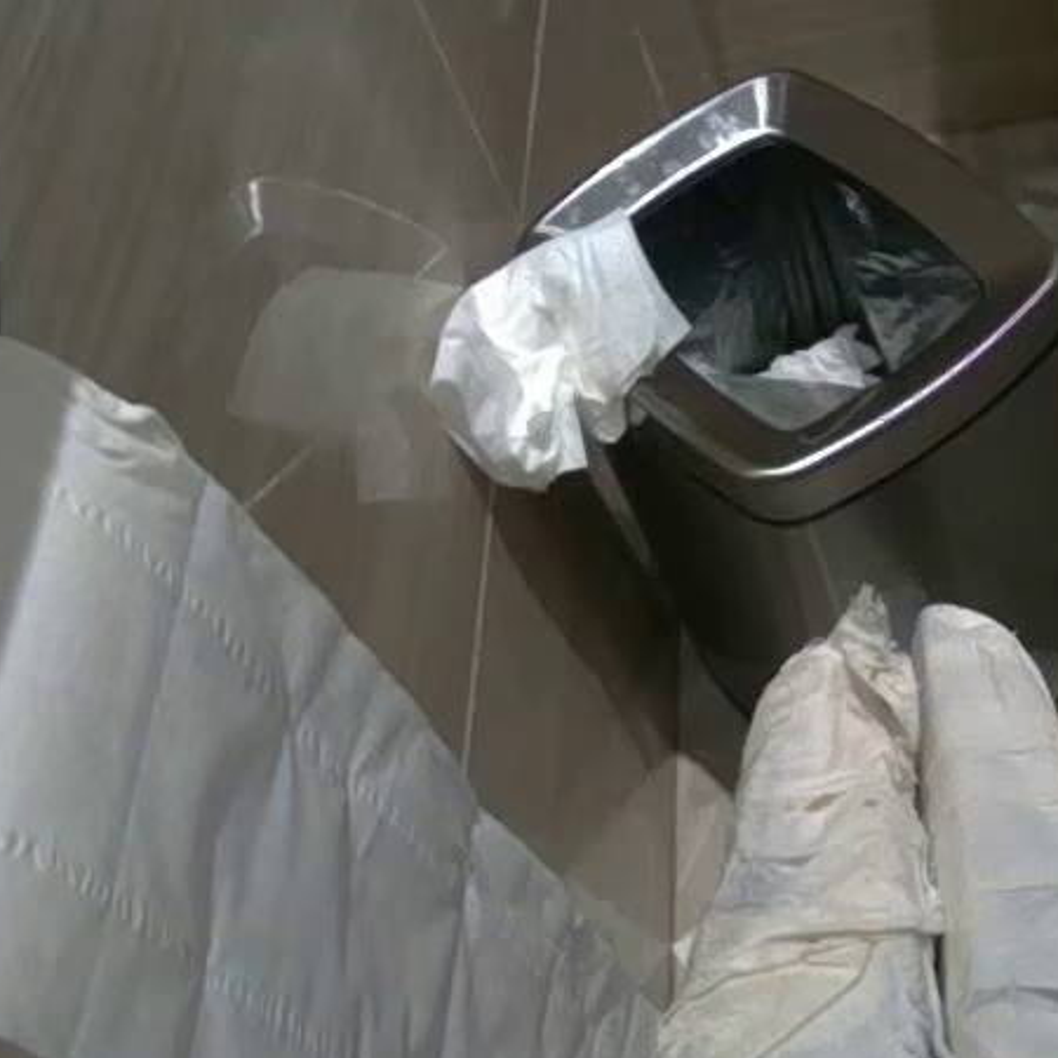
teleop here, will the white tissue @ (570, 323) fit between the pads at 7.4 centimetres open?
(A) No
(B) Yes

(A)

Tell me the distance from the camera to the toilet-paper roll @ (36, 821).
(A) 5 centimetres
(B) 20 centimetres
(C) 2 centimetres
(D) 10 centimetres

(B)

Depth to the white tissue @ (570, 323), please.
(A) 64 centimetres
(B) 115 centimetres
(C) 204 centimetres

(A)

